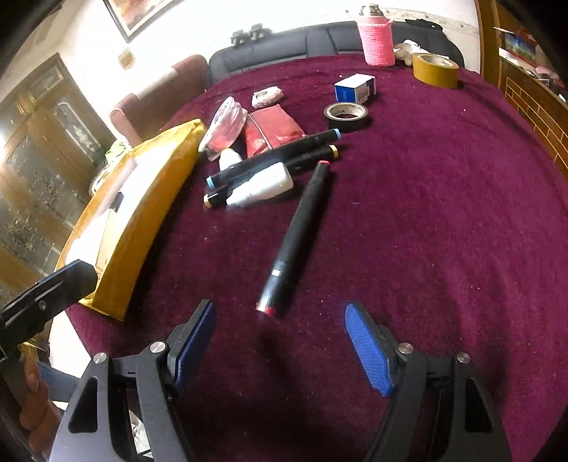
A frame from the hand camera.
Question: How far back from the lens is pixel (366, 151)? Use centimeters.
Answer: Measured from the camera, pixel (366, 151) is 20.5 cm away.

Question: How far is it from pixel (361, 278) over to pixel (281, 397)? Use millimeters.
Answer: Going straight from pixel (361, 278) to pixel (281, 397) covers 95 mm.

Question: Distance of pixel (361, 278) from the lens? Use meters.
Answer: Along the camera's viewing axis, pixel (361, 278) is 0.140 m out.

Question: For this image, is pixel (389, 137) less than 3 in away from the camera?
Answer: No

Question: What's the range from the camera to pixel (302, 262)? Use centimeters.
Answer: Seen from the camera, pixel (302, 262) lies at a depth of 16.0 cm.

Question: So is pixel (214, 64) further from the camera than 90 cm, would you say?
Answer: Yes

